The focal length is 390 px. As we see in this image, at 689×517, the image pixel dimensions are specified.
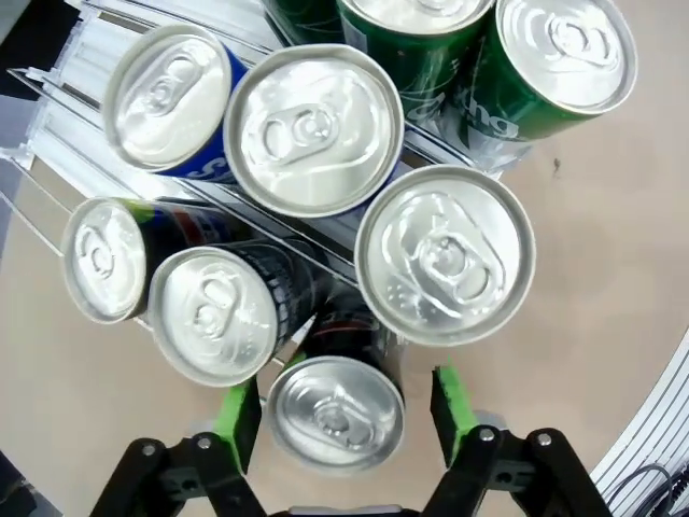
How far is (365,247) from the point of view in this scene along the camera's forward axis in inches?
4.19

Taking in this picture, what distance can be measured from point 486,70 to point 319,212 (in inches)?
2.97

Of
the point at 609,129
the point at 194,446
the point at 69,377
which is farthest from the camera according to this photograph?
the point at 69,377

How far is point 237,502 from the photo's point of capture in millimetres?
75

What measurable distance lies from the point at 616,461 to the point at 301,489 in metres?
0.425

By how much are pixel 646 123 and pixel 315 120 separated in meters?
0.269

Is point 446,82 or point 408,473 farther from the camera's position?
point 408,473

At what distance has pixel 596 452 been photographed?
0.253 m

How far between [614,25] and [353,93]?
0.094 m

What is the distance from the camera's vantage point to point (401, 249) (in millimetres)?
106

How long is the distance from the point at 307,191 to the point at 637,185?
25.6cm

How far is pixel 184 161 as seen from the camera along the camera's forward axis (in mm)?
111

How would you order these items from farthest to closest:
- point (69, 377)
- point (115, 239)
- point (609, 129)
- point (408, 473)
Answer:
point (69, 377), point (408, 473), point (609, 129), point (115, 239)

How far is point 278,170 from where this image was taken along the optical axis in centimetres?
10.8

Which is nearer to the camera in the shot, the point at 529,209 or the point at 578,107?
the point at 578,107

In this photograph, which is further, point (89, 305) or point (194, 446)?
point (89, 305)

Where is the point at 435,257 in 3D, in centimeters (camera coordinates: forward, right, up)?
(10.6, 2.5, 0.1)

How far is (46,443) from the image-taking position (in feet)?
1.042

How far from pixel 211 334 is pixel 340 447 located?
0.213ft

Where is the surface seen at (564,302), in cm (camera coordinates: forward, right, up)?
(24.2, 15.3, -2.9)

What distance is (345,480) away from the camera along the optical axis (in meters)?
0.277

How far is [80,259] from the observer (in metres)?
0.136

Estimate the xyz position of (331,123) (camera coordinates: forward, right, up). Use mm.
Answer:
(103, -4, 38)
